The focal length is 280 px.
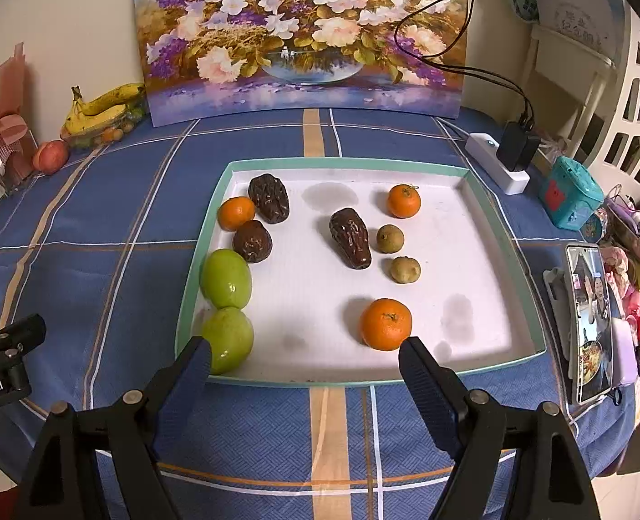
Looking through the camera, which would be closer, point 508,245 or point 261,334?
point 261,334

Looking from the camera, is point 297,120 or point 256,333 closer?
point 256,333

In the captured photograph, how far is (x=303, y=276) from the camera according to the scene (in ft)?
0.78

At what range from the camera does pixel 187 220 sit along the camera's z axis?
0.28m

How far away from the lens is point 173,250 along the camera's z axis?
0.26m

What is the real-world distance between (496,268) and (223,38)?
514mm

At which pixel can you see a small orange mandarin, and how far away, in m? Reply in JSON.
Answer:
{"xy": [236, 213], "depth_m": 0.247}

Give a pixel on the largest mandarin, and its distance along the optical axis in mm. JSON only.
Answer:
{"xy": [385, 323], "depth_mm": 182}

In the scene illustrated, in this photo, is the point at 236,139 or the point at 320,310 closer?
the point at 320,310

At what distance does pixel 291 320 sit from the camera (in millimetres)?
215

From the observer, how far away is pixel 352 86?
41.2 centimetres

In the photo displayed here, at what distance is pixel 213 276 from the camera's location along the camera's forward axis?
19.9 cm

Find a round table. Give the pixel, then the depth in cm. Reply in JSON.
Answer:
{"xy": [258, 430], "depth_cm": 16.4}

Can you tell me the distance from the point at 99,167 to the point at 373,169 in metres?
0.45

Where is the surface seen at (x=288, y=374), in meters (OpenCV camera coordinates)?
(-0.022, 0.084, 0.191)

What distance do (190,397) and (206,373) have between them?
0.71 inches

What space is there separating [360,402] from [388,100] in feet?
1.53

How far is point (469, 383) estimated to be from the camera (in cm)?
18.4

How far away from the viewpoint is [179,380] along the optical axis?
0.07m

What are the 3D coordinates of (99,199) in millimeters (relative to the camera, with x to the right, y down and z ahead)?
(-316, -90, 303)
